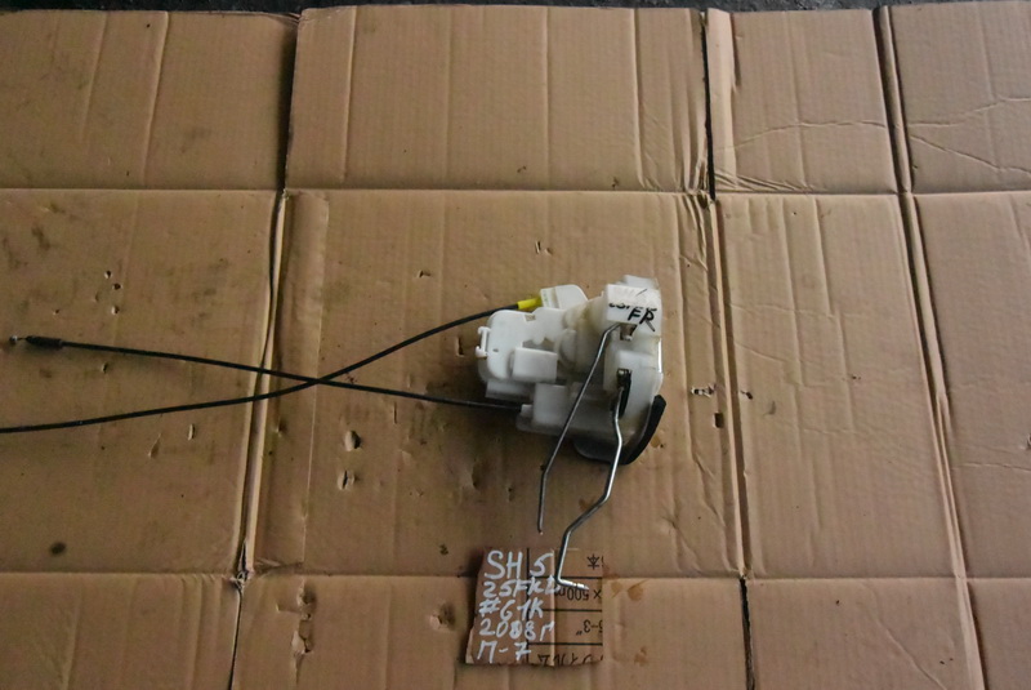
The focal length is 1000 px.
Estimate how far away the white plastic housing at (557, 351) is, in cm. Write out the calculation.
Endpoints: (476, 360), (663, 361)
Real size ≈ 16.4 cm
Size in the image = √((663 - 476)² + (361 - 360)²) = 187 px
Distance = focal length × real size / size in the image = 1000 × 16.4 / 187 = 87.7 cm
